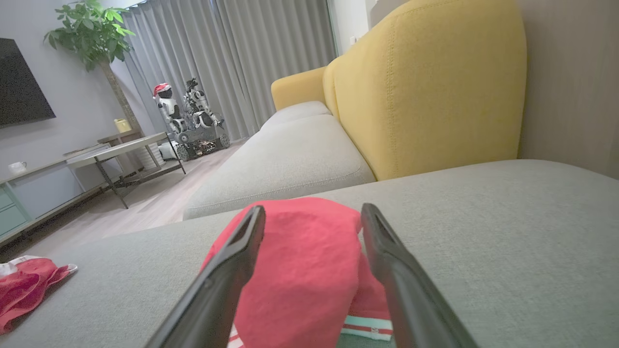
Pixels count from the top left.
Input: Could you tell me how far apart the wooden floor @ column 145, row 203 and the potted plant @ column 89, row 29 really are? Roughly is fine.
Output: ~220 centimeters
Input: The low table @ column 120, row 150 is further than the point at column 349, row 83 by how much? Roughly is fine.
Output: ~99 centimeters
Input: Camera-to-yellow backrest @ column 425, row 87 range? Roughly is fine.
Output: ~47 centimeters
